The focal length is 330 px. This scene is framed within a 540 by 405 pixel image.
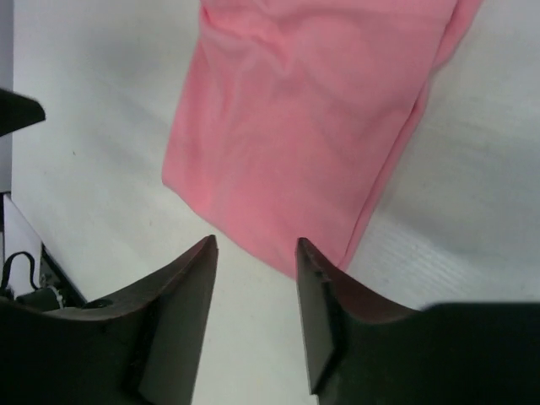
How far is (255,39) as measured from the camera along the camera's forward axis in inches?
9.90

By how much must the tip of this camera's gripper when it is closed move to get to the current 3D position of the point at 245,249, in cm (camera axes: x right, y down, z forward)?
(-1.4, 1.8, 12.7)

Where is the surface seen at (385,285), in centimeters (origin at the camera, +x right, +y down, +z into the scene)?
(7.7, 5.2, 22.0)

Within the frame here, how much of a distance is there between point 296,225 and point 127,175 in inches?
9.56

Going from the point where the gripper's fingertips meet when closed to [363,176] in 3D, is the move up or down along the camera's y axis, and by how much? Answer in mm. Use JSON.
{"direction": "up", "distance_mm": 37}

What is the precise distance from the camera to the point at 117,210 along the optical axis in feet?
1.379

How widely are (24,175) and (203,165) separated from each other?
0.511 meters

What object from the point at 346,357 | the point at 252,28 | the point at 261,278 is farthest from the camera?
the point at 261,278

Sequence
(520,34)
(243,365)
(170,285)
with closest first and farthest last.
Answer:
1. (170,285)
2. (520,34)
3. (243,365)

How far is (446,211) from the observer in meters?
0.191

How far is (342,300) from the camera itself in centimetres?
8.1

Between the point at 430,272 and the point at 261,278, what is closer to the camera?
the point at 430,272

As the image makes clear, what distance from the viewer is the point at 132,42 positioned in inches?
14.00

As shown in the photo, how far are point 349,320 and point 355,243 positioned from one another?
170mm

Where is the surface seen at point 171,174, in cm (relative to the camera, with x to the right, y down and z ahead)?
(-9.5, -3.2, 31.9)

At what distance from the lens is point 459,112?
0.181 m

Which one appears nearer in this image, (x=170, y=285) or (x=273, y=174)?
(x=170, y=285)

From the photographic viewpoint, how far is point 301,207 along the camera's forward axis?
0.250 metres

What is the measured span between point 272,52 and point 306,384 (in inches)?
10.38

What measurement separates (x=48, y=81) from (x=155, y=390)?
576mm

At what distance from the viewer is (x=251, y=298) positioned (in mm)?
295

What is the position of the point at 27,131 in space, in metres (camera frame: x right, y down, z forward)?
(-0.431, -0.136, 0.579)

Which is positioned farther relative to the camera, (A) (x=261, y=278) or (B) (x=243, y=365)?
(B) (x=243, y=365)

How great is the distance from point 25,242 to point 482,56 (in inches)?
30.72

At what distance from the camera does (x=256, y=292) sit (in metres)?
0.291

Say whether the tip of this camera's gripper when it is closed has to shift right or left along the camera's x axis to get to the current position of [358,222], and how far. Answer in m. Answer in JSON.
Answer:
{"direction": "right", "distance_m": 0.066}

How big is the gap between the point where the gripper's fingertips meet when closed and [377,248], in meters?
0.105
